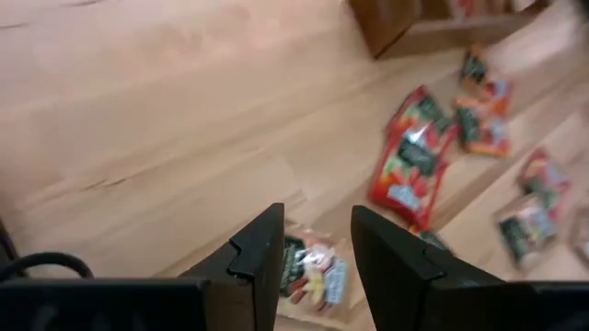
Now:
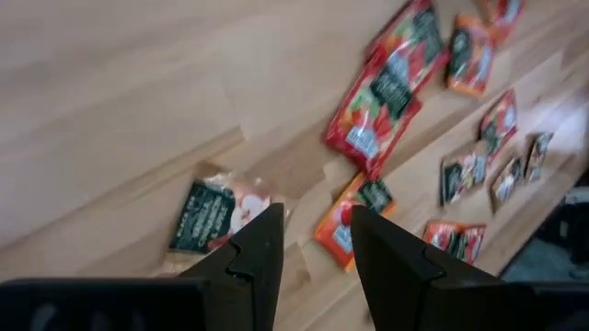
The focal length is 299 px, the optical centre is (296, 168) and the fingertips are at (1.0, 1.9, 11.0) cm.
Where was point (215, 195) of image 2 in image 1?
[289, 243]
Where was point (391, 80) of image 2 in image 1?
[413, 148]
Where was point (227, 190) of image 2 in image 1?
[298, 239]
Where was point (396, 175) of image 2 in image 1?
[449, 229]
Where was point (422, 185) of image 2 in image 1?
[483, 240]
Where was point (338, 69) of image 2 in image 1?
[368, 144]
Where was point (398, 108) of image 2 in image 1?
[428, 168]
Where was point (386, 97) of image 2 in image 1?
[414, 161]
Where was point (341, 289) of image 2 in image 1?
out of view
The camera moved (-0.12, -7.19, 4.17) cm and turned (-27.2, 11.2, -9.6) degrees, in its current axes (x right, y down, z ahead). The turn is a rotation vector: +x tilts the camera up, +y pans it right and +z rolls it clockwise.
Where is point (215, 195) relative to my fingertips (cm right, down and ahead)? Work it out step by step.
In image 1: (289, 243)
Lens distortion: small
Corrected for the turn = (289, 243) rotated by (27.2, -11.2, 9.6) degrees = (228, 91)
Disparity in y = 91 - 195 = -104 px
Pixels from centre = 91 - 168 = -77 px
Depth = (focal length * move down - pixels from centre * move ahead) / disparity = (299 * (-7.19) - (-77) * 4.17) / (-104) = (-2149.81 - (-321.09)) / (-104) = -1828.72 / (-104) = 17.6 cm
Right of the camera = (x - centre x) * depth / focal length = (215 - 296) * 17.6 / 299 = -4.8 cm
Down from the camera = (y - centre y) * depth / focal length = (195 - 168) * 17.6 / 299 = 1.6 cm
From the fingertips = (right, down, depth) - fingertips = (-4.8, 1.6, 17.6) - (1.0, 1.9, 11.0) = (-5.8, -0.3, 6.6) cm
If I closed now, would that point be between the fingertips? no
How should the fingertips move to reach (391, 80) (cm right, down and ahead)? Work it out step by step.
In image 1: (413, 148)
Lens distortion: small
Corrected for the turn = (413, 148) rotated by (27.2, -11.2, 9.6) degrees = (375, 13)
Disparity in y = 13 - 80 = -67 px
Pixels from centre = 13 - 168 = -155 px
Depth = (focal length * move down - pixels from centre * move ahead) / disparity = (299 * (-7.19) - (-155) * 4.17) / (-67) = (-2149.81 - (-646.35)) / (-67) = -1503.46 / (-67) = 22.4 cm
Right of the camera = (x - centre x) * depth / focal length = (391 - 296) * 22.4 / 299 = 7.1 cm
Down from the camera = (y - centre y) * depth / focal length = (80 - 168) * 22.4 / 299 = -6.6 cm
From the fingertips = (right, down, depth) - fingertips = (7.1, -6.6, 22.4) - (1.0, 1.9, 11.0) = (6.1, -8.5, 11.4) cm
If I closed now, would that point be between the fingertips? no
